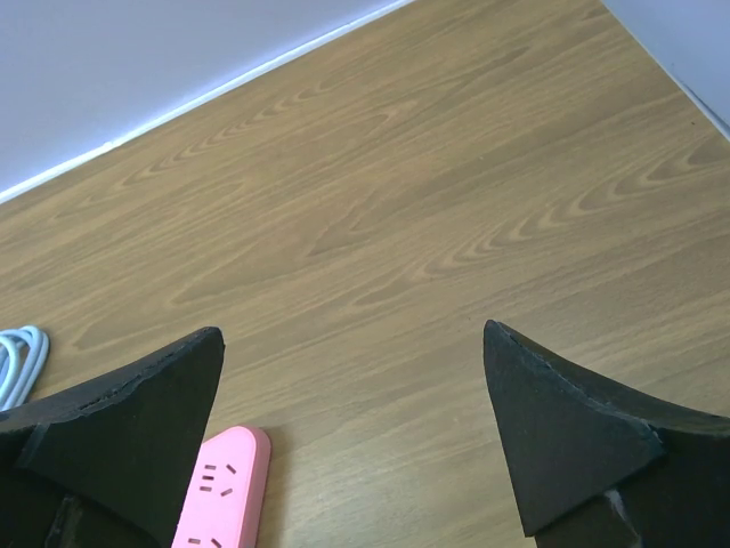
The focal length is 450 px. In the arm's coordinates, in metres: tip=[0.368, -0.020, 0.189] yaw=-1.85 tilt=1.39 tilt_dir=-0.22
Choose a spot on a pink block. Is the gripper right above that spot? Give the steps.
Pink block: at (224, 485)
Where the gripper would land: (442, 426)
Offset right in the image: about -0.134 m
Offset up in the image: about -0.033 m
Image right, in the arm's axes = (cos(yaw), sin(yaw)) = (cos(-1.85), sin(-1.85)) = (-0.276, -0.961)
Image up, in the arm's axes = (-sin(yaw), cos(yaw)) = (0.961, -0.276)
Move = offset right * image right + offset up * image up = -0.134 * (-0.276, -0.961) + (-0.033) * (0.961, -0.276) = (0.005, 0.138) m
Target = tip + move = (0.368, -0.020) + (0.005, 0.138) = (0.373, 0.118) m
Distance to move = sqrt(0.005^2 + 0.138^2) = 0.138 m
Lined up (within 0.02 m)? 0.138 >= 0.02, so no
